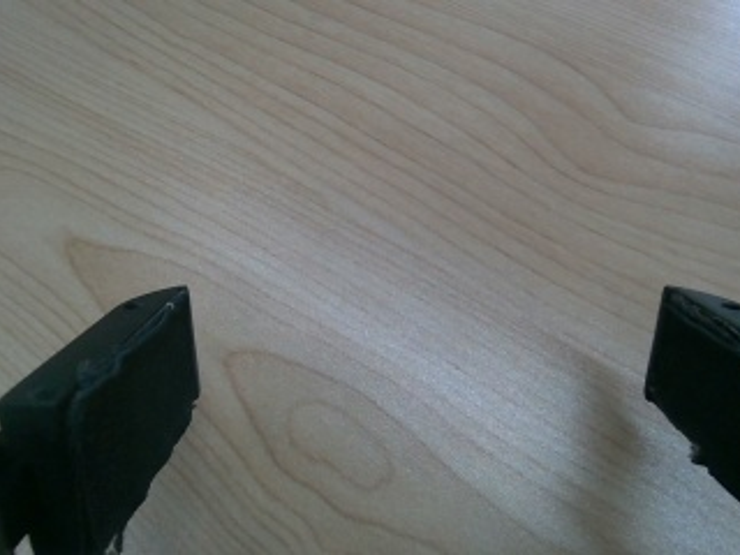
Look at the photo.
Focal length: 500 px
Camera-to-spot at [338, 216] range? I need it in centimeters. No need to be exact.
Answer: 13
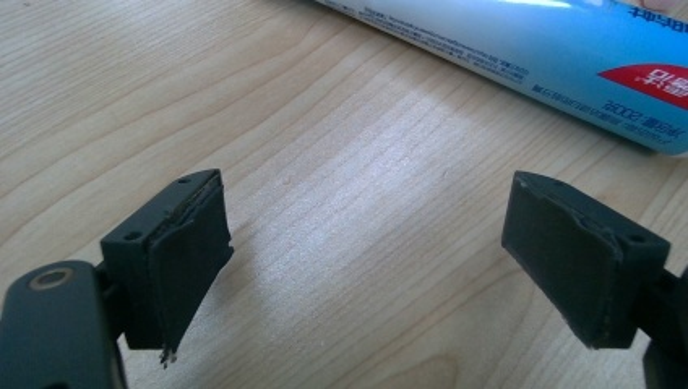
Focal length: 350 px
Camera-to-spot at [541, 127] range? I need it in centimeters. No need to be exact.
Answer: 14
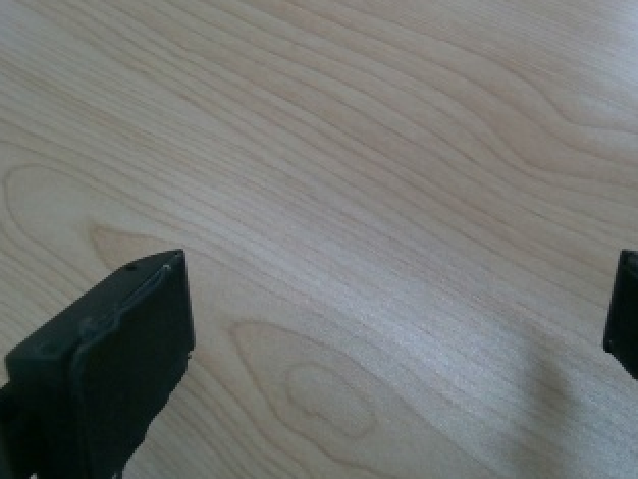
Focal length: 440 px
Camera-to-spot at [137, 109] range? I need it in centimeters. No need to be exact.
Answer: 17
